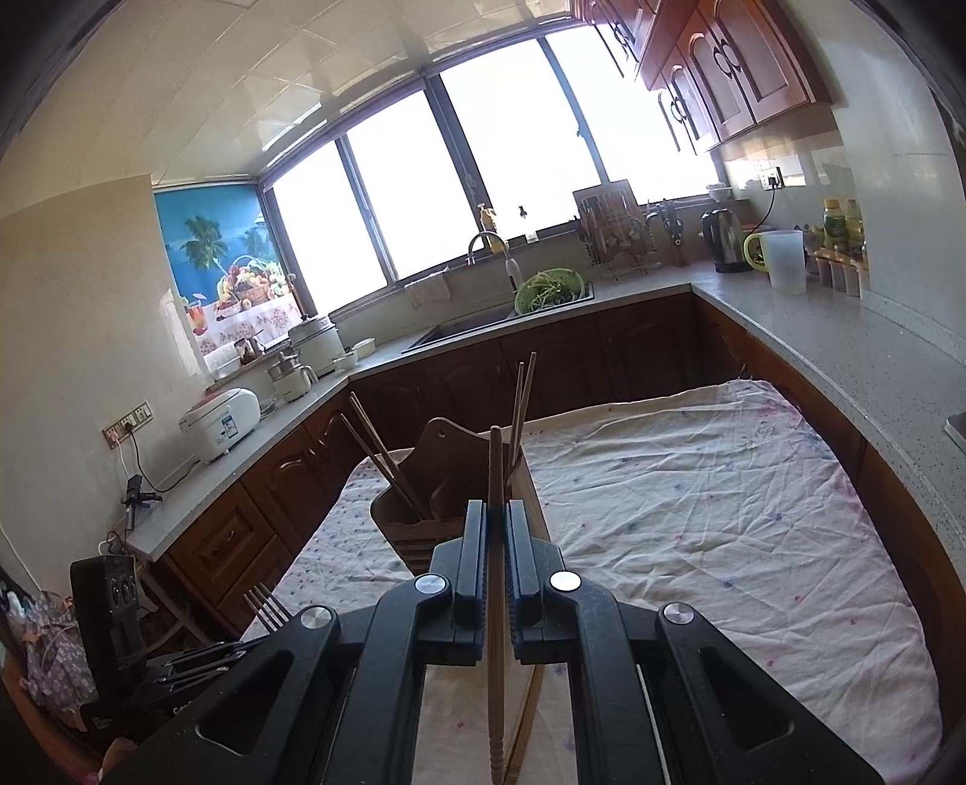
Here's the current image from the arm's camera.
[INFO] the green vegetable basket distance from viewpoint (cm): 145.2
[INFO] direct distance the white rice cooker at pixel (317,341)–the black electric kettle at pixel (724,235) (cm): 188.0
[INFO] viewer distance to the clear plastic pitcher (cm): 64.9
